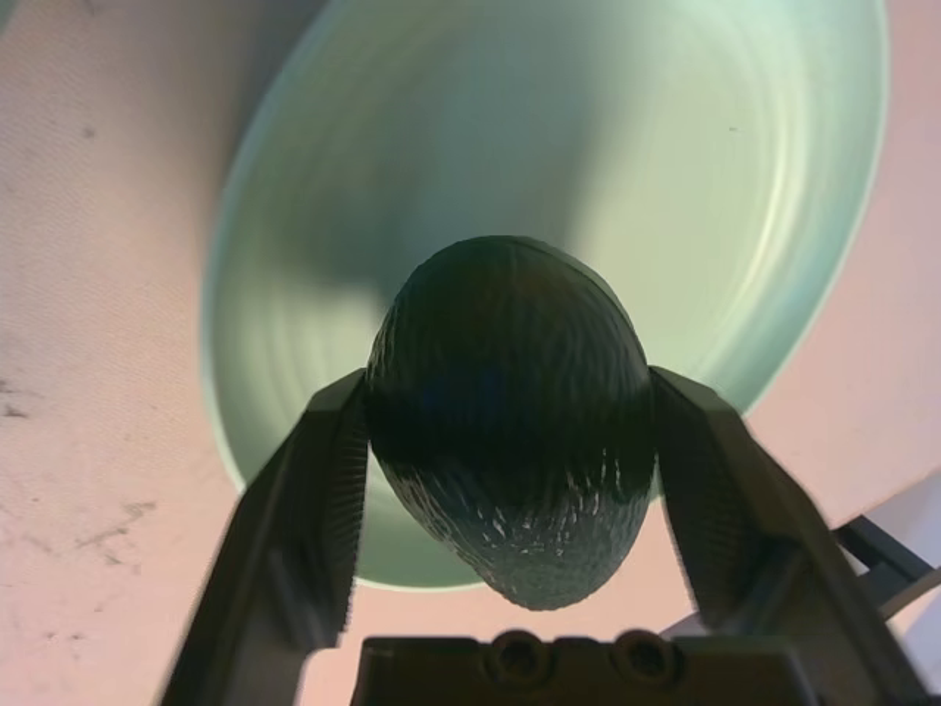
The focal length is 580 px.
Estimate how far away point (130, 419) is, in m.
0.145
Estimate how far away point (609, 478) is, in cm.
10.3
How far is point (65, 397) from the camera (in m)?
0.135
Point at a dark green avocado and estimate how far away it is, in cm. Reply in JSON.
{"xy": [510, 405], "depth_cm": 9.7}
